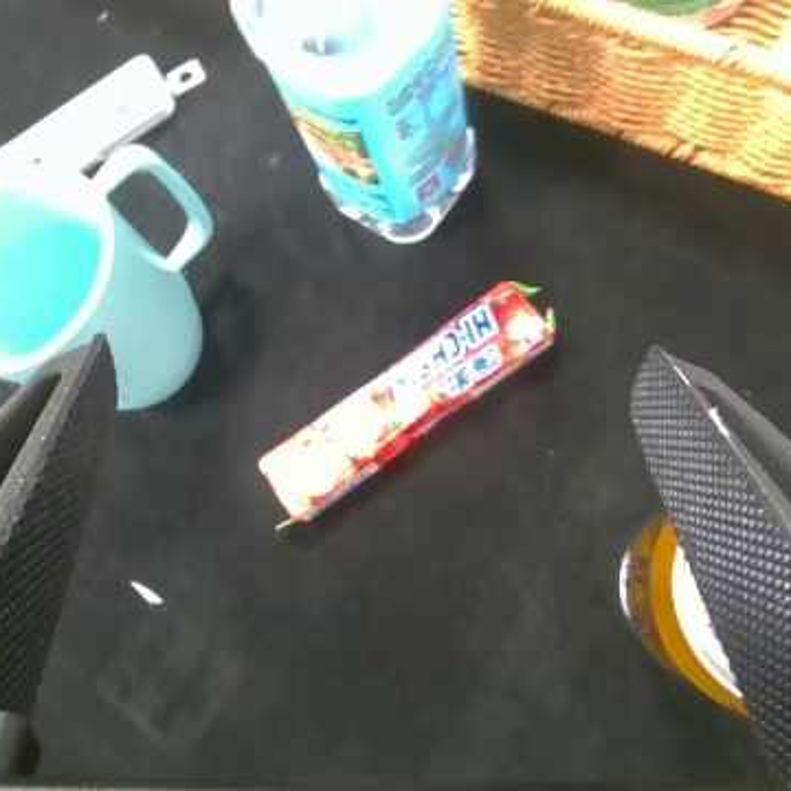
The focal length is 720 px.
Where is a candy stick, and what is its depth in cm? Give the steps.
Position in the image: (407, 400)
Edge pixels: (275, 494), (535, 307)
Apparent size = √((535 - 275)² + (494 - 307)²) = 320 px
Physical size ≈ 12.8 cm
Depth = focal length · physical size / apparent size = 720 · 12.8 / 320 = 28.8 cm
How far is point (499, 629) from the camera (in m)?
0.266
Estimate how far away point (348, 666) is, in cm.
27.8
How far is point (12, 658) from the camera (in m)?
0.085
